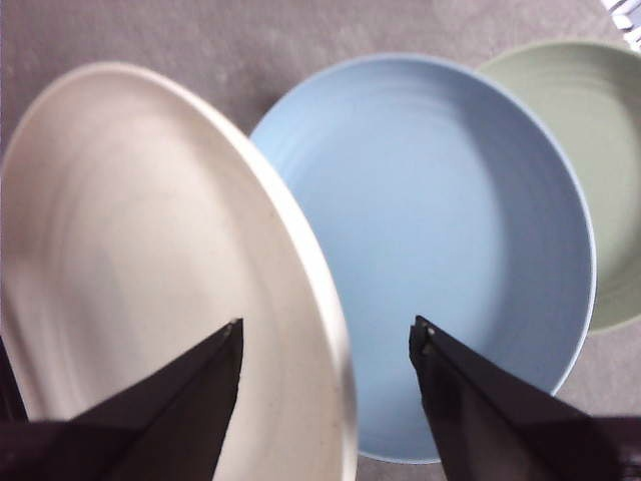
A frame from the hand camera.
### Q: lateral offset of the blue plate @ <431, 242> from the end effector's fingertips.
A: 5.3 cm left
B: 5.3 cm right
B: 5.3 cm right

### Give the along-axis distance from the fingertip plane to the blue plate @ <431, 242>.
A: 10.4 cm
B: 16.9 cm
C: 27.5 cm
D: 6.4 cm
A: 10.4 cm

